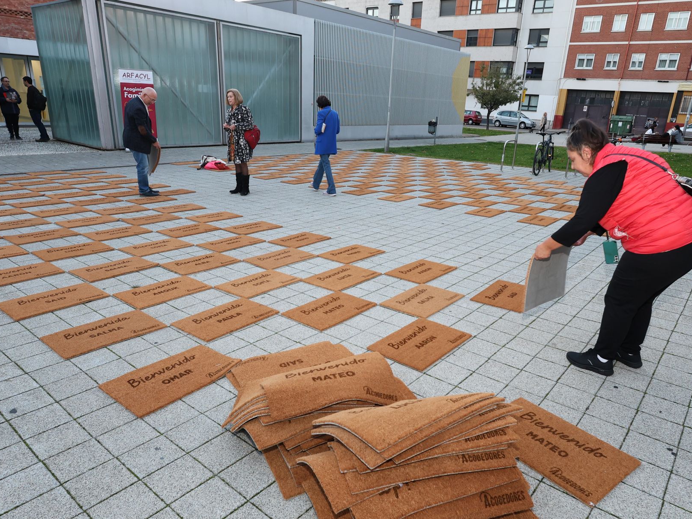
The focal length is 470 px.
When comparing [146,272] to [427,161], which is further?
[427,161]

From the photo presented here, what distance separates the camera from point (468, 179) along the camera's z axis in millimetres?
12854

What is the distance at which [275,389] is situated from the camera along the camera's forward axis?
2545 millimetres

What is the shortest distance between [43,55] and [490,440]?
19.5 metres

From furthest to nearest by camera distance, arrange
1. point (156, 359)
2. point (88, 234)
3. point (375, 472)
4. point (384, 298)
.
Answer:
point (88, 234), point (384, 298), point (156, 359), point (375, 472)

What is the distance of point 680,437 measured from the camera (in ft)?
9.14

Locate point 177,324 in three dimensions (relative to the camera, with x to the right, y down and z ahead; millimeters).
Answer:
(-1434, 549, 3999)

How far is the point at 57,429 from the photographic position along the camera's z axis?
2.69 metres

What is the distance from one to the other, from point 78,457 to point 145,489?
478mm

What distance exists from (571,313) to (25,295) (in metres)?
5.19

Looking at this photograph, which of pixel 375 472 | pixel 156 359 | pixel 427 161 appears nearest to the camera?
pixel 375 472

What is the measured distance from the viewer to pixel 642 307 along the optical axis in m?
3.35

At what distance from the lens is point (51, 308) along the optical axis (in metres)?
4.17

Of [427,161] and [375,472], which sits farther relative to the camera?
[427,161]

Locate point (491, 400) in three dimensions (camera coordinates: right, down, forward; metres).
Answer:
(0.72, 0.70, 2.33)

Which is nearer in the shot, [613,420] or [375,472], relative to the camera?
[375,472]

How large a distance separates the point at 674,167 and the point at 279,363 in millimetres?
18115

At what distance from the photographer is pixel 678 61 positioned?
39.0 meters

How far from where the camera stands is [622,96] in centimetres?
4214

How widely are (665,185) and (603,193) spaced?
360 millimetres

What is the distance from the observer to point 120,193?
9286mm

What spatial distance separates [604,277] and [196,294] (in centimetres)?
461

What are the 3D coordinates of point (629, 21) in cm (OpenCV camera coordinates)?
(2434, -2044, 4045)
